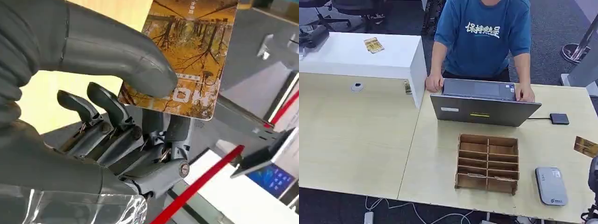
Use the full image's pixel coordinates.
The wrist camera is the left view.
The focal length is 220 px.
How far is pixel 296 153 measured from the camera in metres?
5.555

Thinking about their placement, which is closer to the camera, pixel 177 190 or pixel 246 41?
pixel 246 41

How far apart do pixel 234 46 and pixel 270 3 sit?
1.832 feet

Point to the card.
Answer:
(186, 48)

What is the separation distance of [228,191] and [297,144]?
12.269 feet

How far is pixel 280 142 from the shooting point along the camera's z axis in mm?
1197

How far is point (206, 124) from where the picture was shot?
58.94 inches

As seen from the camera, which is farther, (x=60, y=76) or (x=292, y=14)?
(x=292, y=14)

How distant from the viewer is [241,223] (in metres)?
2.710

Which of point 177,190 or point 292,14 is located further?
point 177,190

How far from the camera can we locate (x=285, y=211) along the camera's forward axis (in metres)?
2.941

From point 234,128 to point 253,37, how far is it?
187.4cm

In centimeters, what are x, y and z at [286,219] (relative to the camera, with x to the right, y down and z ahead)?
(189.9, 149.5, 283.8)

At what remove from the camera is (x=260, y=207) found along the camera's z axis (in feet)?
9.624

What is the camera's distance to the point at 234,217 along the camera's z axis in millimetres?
2778

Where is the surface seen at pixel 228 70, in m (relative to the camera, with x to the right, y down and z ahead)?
(0.984, -0.520, 2.679)

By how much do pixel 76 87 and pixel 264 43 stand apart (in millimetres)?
3405

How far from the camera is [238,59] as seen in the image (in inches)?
107.56
